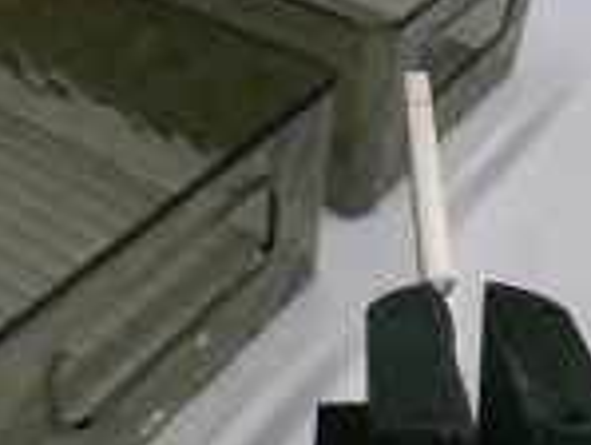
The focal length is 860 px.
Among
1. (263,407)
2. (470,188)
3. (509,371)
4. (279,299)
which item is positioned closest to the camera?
(509,371)

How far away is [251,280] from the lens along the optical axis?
0.251m

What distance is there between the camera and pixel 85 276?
18.2 centimetres

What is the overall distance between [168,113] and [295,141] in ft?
0.257

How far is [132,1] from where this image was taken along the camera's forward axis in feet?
0.935

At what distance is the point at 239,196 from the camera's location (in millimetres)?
223

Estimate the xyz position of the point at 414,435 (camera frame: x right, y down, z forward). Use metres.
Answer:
(0.011, 0.019, 0.074)

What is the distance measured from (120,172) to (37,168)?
0.030 metres

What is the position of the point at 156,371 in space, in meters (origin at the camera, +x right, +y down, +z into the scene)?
(-0.036, 0.039, 0.226)

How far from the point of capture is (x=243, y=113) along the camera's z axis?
0.915ft

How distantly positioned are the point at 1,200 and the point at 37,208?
1.3cm

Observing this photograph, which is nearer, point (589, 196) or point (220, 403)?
point (220, 403)

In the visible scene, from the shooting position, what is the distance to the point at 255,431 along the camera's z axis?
245 millimetres

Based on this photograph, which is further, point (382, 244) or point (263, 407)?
point (382, 244)

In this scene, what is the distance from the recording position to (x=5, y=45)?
13.37 inches

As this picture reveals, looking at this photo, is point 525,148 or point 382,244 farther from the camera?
point 525,148

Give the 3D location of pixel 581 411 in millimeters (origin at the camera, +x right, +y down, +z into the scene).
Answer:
(26, 17, 75)

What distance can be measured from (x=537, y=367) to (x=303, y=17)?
217mm

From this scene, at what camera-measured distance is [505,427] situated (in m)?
0.082

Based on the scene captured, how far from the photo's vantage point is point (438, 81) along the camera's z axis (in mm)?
336

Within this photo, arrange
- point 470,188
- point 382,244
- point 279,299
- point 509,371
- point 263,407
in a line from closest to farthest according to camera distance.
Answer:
point 509,371 → point 263,407 → point 279,299 → point 382,244 → point 470,188

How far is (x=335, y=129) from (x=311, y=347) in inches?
3.07

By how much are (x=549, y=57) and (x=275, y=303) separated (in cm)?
22.4
